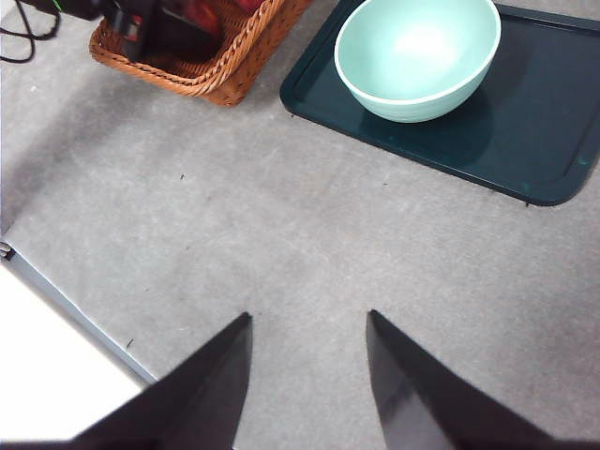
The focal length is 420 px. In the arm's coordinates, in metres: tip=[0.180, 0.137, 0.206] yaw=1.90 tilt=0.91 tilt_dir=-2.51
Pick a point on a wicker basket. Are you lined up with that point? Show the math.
Wicker basket: pixel (221, 80)
Where the gripper would land, going straight down: (404, 395)
Gap right in the image ≈ -0.123 m
Gap up in the image ≈ 0.250 m
Image right, in the arm's axes = (cos(yaw), sin(yaw)) = (cos(1.90), sin(1.90)) = (-0.323, 0.946)
Image up, in the arm's axes = (-sin(yaw), cos(yaw)) = (-0.946, -0.323)
Move = gap right × image right + gap up × image up = -0.123 × (-0.323, 0.946) + 0.250 × (-0.946, -0.323) = (-0.197, -0.197) m
New position = tip + move = (0.180, 0.137) + (-0.197, -0.197) = (-0.017, -0.060) m
Length of the move = √((-0.197)² + (-0.197)²) = 0.279 m
Lined up (within 0.02 m)? 0.279 ≥ 0.02, so no
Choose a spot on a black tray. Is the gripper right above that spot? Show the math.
Black tray: pixel (523, 138)
Where the gripper would land, going straight down: (404, 395)
Gap right in the image ≈ 0.106 m
Gap up in the image ≈ 0.178 m
Image right, in the arm's axes = (cos(yaw), sin(yaw)) = (cos(1.90), sin(1.90)) = (-0.323, 0.946)
Image up, in the arm's axes = (-sin(yaw), cos(yaw)) = (-0.946, -0.323)
Move = gap right × image right + gap up × image up = 0.106 × (-0.323, 0.946) + 0.178 × (-0.946, -0.323) = (-0.203, 0.043) m
New position = tip + move = (0.180, 0.137) + (-0.203, 0.043) = (-0.023, 0.180) m
Length of the move = √((-0.203)² + 0.043²) = 0.208 m
Lined up (within 0.02 m)? 0.208 ≥ 0.02, so no
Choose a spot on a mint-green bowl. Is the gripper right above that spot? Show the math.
Mint-green bowl: pixel (413, 58)
Where the gripper would land, going straight down: (404, 395)
Gap right in the image ≈ 0.037 m
Gap up in the image ≈ 0.272 m
Image right, in the arm's axes = (cos(yaw), sin(yaw)) = (cos(1.90), sin(1.90)) = (-0.323, 0.946)
Image up, in the arm's axes = (-sin(yaw), cos(yaw)) = (-0.946, -0.323)
Move = gap right × image right + gap up × image up = 0.037 × (-0.323, 0.946) + 0.272 × (-0.946, -0.323) = (-0.269, -0.053) m
New position = tip + move = (0.180, 0.137) + (-0.269, -0.053) = (-0.089, 0.084) m
Length of the move = √((-0.269)² + (-0.053)²) = 0.274 m
Lined up (within 0.02 m)? 0.274 ≥ 0.02, so no
